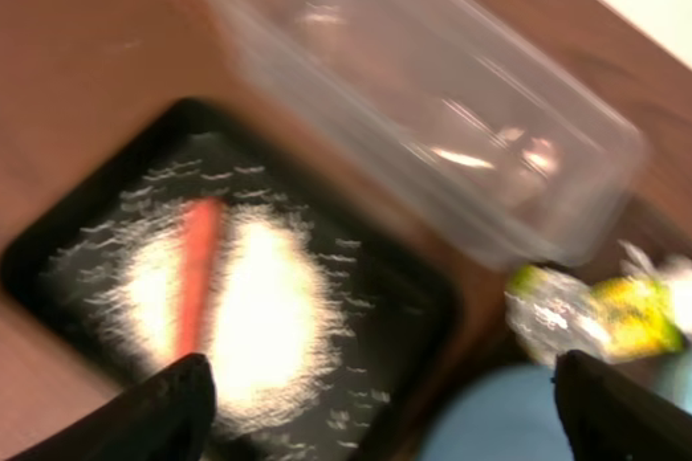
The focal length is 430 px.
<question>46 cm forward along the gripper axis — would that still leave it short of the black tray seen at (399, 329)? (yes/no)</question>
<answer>No.</answer>
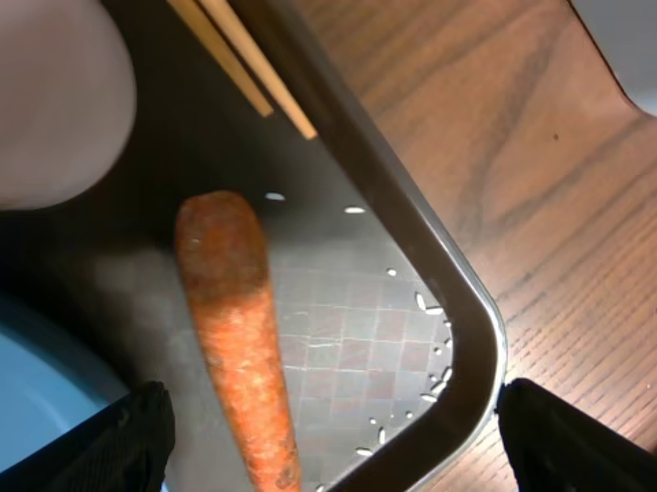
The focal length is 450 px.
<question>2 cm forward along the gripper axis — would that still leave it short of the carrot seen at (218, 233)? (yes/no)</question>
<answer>Yes.</answer>
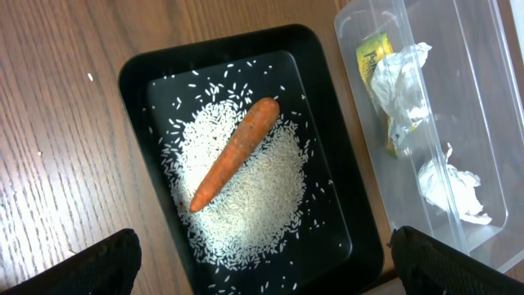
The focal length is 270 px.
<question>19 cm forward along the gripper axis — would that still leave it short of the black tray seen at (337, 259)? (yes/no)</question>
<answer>No.</answer>
